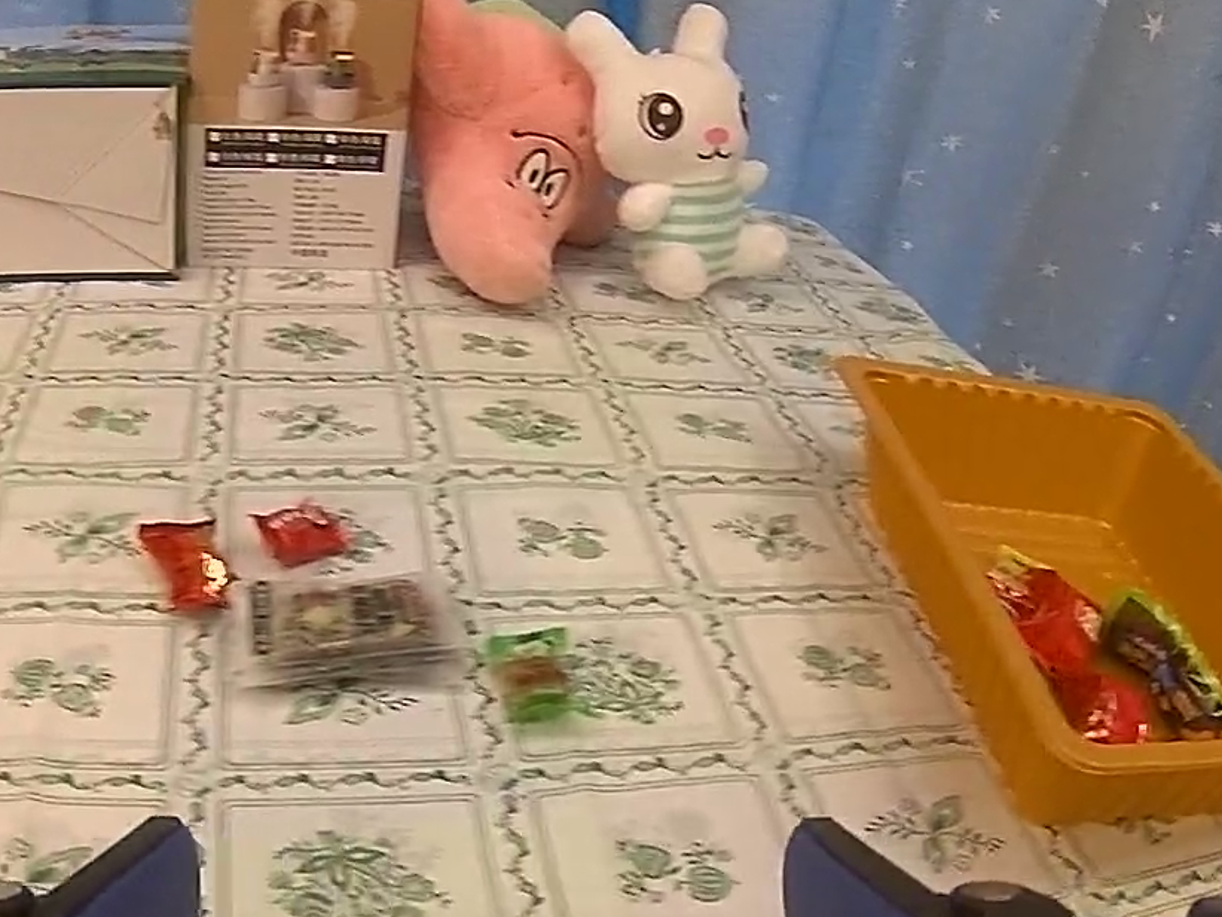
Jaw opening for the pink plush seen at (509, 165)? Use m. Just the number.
0.113
